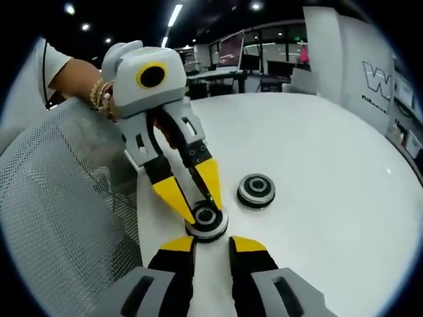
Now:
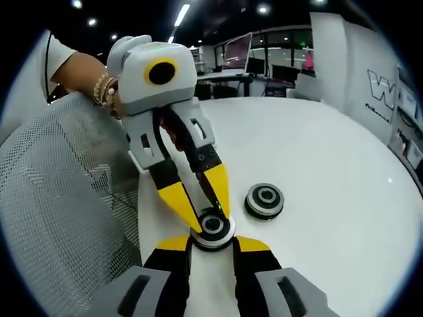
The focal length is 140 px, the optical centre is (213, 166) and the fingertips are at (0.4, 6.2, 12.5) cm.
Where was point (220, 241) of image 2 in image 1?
[212, 231]
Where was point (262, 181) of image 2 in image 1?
[253, 172]
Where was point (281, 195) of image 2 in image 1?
[272, 184]
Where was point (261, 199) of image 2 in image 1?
[252, 189]
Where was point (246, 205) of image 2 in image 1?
[238, 194]
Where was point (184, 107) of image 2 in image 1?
[176, 107]
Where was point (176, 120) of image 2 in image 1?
[168, 120]
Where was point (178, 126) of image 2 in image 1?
[171, 125]
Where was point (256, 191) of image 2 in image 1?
[248, 181]
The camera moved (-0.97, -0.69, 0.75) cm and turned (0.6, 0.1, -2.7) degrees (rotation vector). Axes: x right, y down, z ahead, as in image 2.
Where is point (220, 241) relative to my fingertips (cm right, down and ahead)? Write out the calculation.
Match in image 1: (212, 231)
Lens distortion: too large to triangulate
Depth ≈ 10.8 cm
Right of the camera ≈ 0.5 cm
Down from the camera ≈ 6.5 cm
From the fingertips = (right, down, depth) - fingertips = (0.5, 6.5, 10.8) - (0.4, 6.2, 12.5) = (0.1, 0.3, -1.7) cm
Between the fingers? yes
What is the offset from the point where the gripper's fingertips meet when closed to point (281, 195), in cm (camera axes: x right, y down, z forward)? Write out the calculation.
Match in image 1: (272, 184)
Lens distortion: too large to triangulate
Depth ≈ 13.7 cm
Right of the camera ≈ 7.3 cm
Down from the camera ≈ 3.1 cm
From the fingertips = (right, down, depth) - fingertips = (7.3, 3.1, 13.7) - (0.4, 6.2, 12.5) = (6.9, -3.1, 1.2) cm
Between the fingers? no
